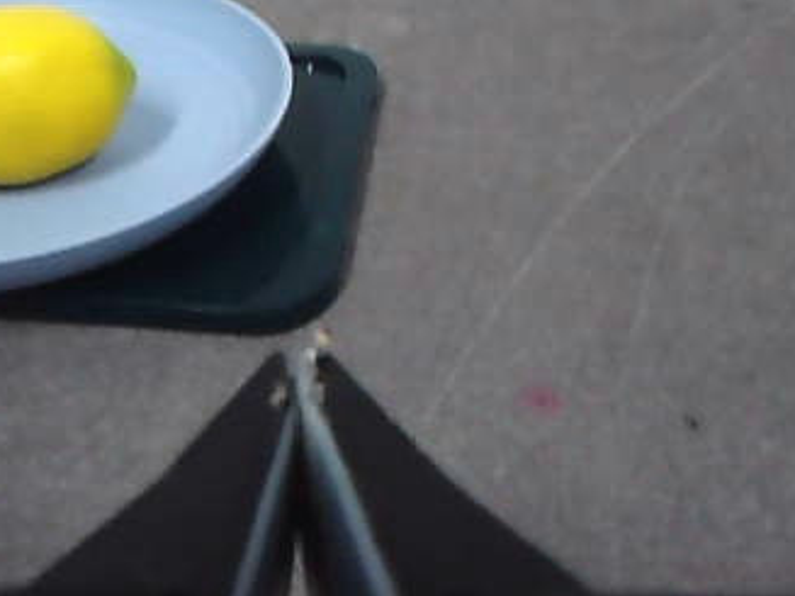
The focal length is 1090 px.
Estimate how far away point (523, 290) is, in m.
0.326
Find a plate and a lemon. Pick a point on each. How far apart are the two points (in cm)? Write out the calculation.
Plate: at (207, 113), depth ≈ 38.9 cm
Lemon: at (3, 91), depth ≈ 33.1 cm
Gap across the image ≈ 5.7 cm
Depth gap = 38.9 - 33.1 = 5.8 cm
Distance = √(gap across the image² + depth gap²) = √(5.7² + 5.8²) = 8.1 cm
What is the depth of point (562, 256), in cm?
33.8
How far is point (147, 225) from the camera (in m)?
0.307
